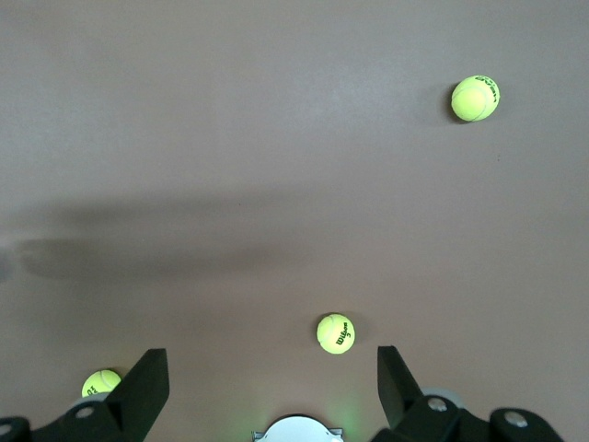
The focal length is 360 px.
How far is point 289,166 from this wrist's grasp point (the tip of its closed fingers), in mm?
472

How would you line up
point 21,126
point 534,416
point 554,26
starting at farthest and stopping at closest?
1. point 21,126
2. point 554,26
3. point 534,416

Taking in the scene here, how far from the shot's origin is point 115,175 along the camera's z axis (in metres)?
0.619

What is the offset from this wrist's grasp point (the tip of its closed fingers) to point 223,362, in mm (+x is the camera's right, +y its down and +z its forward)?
(-134, 216, 536)

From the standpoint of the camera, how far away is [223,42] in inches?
22.29

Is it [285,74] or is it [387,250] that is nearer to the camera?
[285,74]

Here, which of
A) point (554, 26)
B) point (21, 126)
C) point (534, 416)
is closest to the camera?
point (534, 416)

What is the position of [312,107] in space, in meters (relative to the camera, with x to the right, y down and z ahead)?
(0.026, -0.190, 0.586)

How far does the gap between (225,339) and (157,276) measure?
0.177 m

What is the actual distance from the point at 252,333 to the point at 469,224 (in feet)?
1.468

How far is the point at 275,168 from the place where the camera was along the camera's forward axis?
611mm

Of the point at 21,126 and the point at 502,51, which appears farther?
the point at 21,126

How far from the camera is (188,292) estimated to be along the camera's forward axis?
0.668 meters

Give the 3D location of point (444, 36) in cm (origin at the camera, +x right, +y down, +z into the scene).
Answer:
(23.2, -29.3, 55.6)

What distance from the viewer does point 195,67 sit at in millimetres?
576

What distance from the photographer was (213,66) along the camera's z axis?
575 millimetres

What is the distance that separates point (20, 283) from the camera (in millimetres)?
671

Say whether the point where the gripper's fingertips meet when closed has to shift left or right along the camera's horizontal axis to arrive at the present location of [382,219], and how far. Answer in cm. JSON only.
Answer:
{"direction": "right", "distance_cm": 16.2}

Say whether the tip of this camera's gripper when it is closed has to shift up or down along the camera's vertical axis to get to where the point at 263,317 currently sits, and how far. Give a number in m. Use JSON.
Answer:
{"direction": "down", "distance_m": 0.120}

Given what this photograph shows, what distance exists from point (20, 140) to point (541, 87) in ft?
2.873

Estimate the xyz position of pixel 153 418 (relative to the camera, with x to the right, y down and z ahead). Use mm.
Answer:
(-54, 74, 133)

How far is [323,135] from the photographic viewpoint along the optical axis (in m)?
0.596

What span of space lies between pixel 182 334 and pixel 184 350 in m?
0.034

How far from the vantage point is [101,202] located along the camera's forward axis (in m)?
0.631

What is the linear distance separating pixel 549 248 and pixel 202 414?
74.4 cm

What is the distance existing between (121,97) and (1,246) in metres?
0.366
